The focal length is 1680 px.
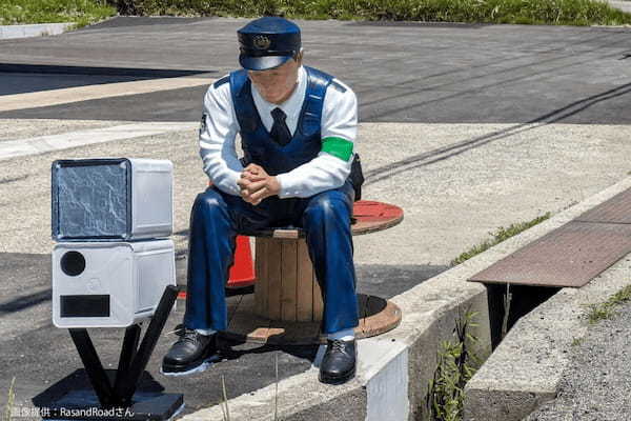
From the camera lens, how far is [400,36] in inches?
1346

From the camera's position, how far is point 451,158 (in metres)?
15.0

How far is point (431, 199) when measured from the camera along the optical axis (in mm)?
12534

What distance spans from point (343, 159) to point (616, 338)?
1533mm

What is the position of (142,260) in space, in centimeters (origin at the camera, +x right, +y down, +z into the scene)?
(-60, 17, 580)

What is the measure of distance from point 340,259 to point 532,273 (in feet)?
7.44

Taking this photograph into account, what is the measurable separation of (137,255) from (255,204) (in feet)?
3.68

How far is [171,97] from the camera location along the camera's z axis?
69.3ft

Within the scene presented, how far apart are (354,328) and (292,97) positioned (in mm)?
1003

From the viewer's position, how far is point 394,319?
7401mm

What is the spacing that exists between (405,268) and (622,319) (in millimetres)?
2154

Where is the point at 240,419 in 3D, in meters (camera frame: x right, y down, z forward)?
(-0.27, 0.74, 5.96)

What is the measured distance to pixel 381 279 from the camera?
9.36 metres

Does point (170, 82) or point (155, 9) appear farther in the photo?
point (155, 9)

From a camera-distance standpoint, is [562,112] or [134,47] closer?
[562,112]

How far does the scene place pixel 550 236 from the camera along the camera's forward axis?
9.93m

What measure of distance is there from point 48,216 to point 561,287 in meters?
4.57

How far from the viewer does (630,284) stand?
27.5 feet

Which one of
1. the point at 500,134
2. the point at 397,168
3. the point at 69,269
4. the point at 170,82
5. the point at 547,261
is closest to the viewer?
the point at 69,269

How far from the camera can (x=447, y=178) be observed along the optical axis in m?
13.7

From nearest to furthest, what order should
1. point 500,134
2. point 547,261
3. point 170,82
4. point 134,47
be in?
point 547,261, point 500,134, point 170,82, point 134,47

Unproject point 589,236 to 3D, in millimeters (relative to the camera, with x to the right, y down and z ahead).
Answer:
(1613, 152, 9877)

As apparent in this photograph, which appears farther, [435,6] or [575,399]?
[435,6]
